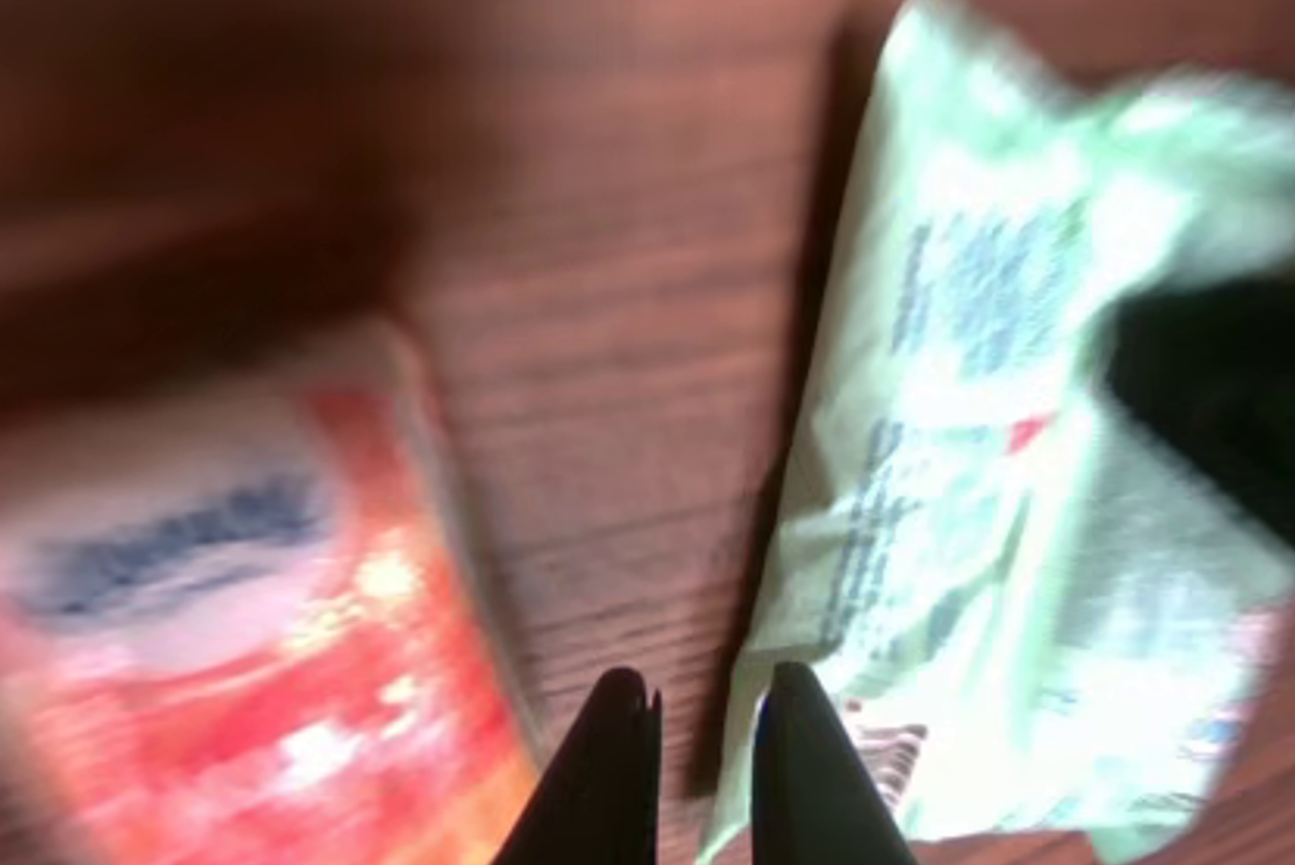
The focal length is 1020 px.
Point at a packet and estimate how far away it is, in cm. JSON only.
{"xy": [1021, 598], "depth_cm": 15.2}
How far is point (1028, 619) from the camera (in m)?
0.15
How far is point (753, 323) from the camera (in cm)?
14.5
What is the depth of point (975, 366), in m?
0.13
